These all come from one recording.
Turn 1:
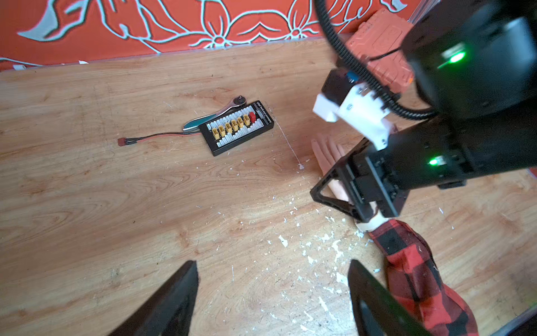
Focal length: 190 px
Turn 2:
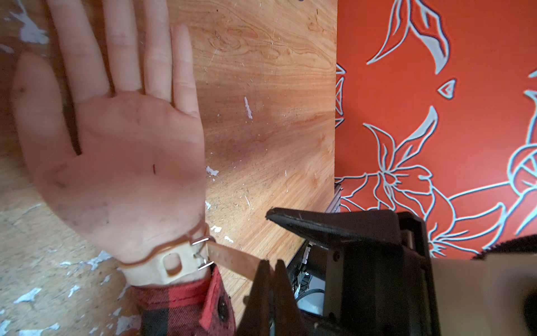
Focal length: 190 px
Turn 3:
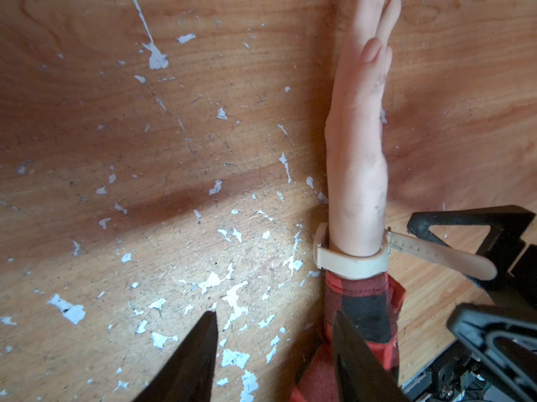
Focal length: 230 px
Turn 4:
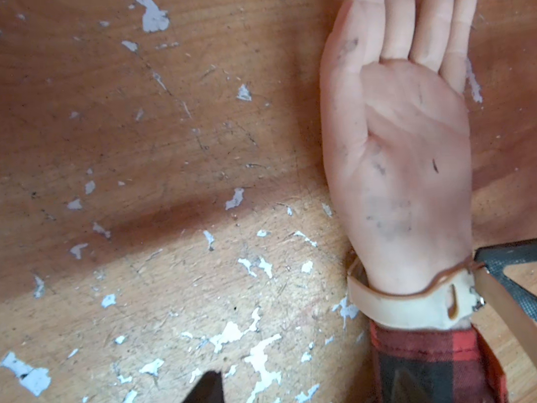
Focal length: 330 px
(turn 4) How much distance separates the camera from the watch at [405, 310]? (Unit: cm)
15.2cm

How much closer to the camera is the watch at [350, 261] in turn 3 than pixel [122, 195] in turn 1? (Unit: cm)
16.8cm

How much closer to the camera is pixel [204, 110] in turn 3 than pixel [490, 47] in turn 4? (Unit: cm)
4.7cm

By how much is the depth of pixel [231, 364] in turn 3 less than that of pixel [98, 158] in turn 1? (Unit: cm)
17.4cm

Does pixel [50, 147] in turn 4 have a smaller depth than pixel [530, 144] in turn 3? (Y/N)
Y

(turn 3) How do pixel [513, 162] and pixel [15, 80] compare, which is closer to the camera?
pixel [15, 80]

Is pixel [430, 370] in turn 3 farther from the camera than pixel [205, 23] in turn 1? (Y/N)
N

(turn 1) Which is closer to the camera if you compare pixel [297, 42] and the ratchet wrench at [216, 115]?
the ratchet wrench at [216, 115]

